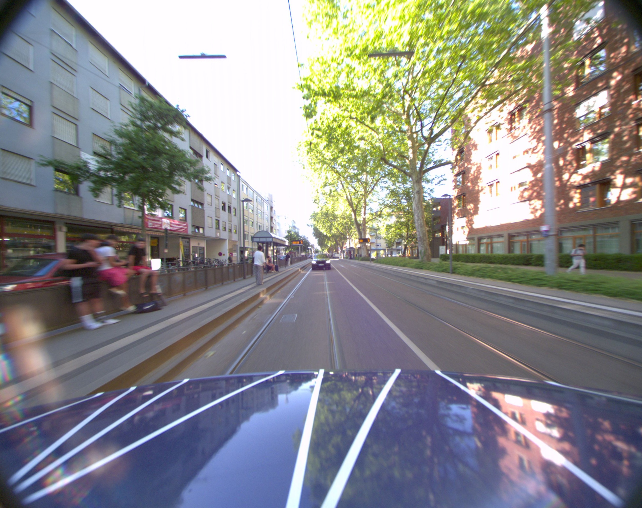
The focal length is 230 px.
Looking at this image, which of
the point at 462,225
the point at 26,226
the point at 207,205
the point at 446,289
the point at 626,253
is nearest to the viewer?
the point at 446,289

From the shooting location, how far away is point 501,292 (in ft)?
24.9

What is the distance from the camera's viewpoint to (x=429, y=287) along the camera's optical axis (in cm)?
1003

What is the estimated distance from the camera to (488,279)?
10.1 metres

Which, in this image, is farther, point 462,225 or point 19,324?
point 462,225

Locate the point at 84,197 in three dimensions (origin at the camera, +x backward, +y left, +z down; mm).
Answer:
(-13059, 13786, -3414)

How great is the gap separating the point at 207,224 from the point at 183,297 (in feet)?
72.2

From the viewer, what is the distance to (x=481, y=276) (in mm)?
10590

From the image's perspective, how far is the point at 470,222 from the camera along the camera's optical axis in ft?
95.0

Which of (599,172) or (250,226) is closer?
(599,172)

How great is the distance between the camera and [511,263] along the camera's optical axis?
20540mm

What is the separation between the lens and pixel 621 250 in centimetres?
1434

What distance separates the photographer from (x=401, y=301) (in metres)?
7.88

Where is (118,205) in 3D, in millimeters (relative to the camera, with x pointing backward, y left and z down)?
(-15253, 13764, -3426)

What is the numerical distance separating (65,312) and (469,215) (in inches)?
1372

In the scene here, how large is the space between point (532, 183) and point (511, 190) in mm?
2204

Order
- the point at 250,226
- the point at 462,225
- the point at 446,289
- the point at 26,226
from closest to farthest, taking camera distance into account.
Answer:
the point at 446,289
the point at 26,226
the point at 462,225
the point at 250,226

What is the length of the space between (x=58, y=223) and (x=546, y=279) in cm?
2169

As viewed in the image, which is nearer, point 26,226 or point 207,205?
point 26,226

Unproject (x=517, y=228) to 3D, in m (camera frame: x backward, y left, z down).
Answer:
(-21.98, -19.04, -2.77)

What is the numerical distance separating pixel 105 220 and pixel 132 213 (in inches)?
59.1

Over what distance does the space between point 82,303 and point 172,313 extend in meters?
1.83

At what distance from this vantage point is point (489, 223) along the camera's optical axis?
25.6m
